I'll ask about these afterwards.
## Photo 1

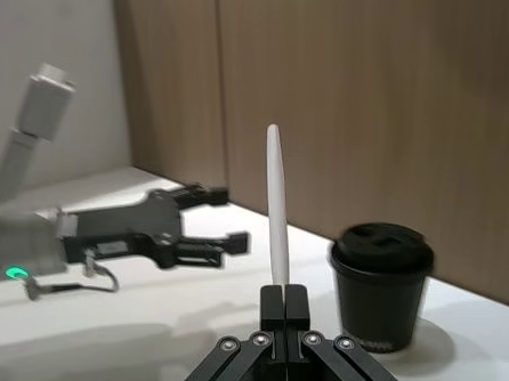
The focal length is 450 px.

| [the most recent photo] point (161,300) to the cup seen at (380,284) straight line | 0.225 m |
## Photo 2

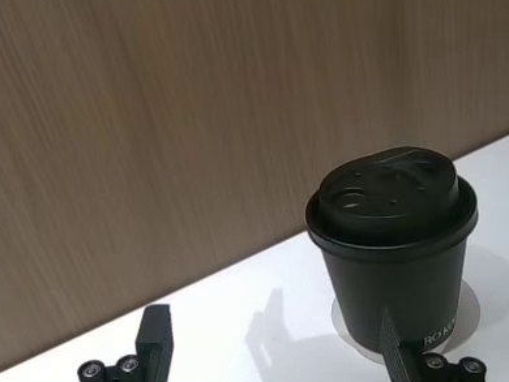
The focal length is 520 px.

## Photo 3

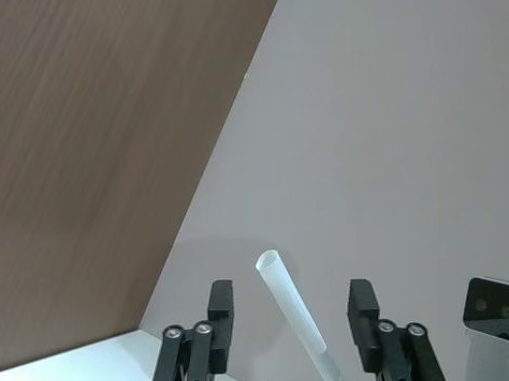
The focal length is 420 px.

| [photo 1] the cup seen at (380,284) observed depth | 0.359 m |
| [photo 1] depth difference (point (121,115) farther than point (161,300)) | 0.547 m |
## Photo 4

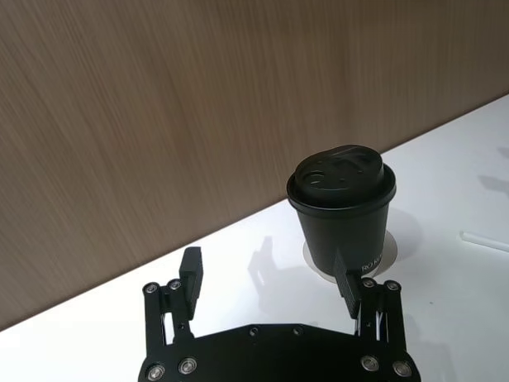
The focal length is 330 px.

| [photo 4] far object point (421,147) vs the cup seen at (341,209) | Point (421,147) |
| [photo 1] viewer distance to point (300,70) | 0.566 m |
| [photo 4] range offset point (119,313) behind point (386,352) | 0.227 m |
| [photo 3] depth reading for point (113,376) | 0.641 m |
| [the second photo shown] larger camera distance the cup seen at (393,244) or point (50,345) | Point (50,345) |
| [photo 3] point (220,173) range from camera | 0.809 m |
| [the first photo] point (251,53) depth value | 0.619 m |
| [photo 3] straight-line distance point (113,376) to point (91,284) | 0.145 m |
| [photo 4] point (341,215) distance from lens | 0.244 m |
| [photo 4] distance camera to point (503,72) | 0.567 m |
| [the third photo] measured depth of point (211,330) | 0.162 m |
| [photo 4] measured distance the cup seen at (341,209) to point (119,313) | 0.254 m |
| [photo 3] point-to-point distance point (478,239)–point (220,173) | 0.456 m |
